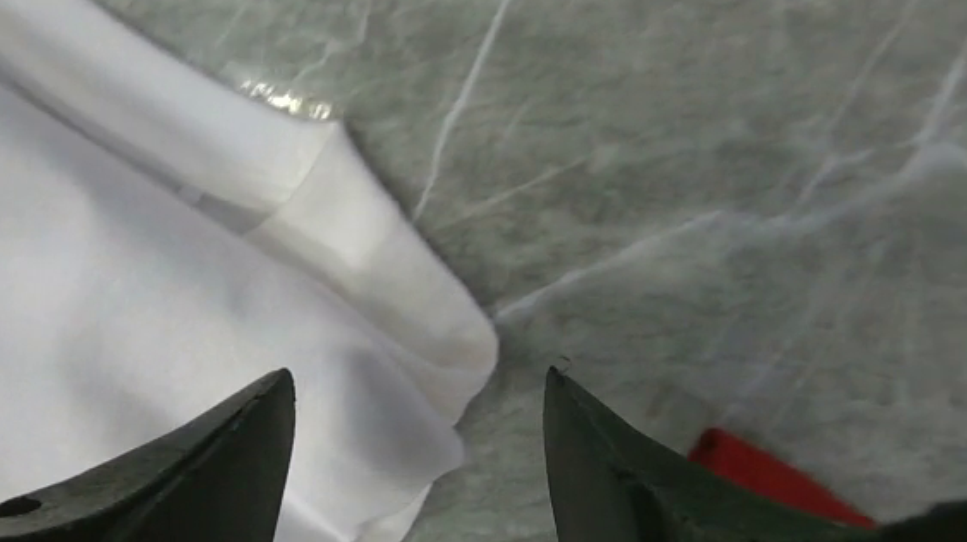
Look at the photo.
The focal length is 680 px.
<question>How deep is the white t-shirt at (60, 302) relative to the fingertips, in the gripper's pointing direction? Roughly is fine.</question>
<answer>0.03 m.</answer>
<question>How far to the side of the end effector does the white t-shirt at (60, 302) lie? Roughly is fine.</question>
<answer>0.10 m to the left.</answer>
